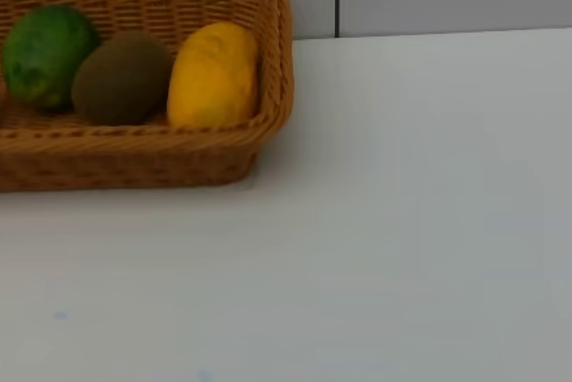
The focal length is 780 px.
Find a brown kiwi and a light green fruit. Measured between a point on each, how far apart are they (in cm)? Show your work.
Brown kiwi: at (123, 76), depth ≈ 53.3 cm
Light green fruit: at (47, 52), depth ≈ 54.5 cm
Offset across the image ≈ 5.8 cm
Depth offset = 54.5 − 53.3 = 1.2 cm
Distance = √(offset across the image² + depth offset²) = √(5.8² + 1.2²) = 5.9 cm
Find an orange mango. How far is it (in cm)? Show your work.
Pixel: (214, 73)
Edge pixels: (171, 75), (258, 75)
Span in the image = 258 − 171 = 87 px
Real span ≈ 5.9 cm
Depth = focal length × real span ÷ span in the image = 780 × 5.9 ÷ 87 = 52.9 cm
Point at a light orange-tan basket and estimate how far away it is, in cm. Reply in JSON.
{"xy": [84, 161], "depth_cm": 49.8}
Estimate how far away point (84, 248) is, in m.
0.50
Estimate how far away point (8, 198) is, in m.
0.53
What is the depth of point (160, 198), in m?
0.53
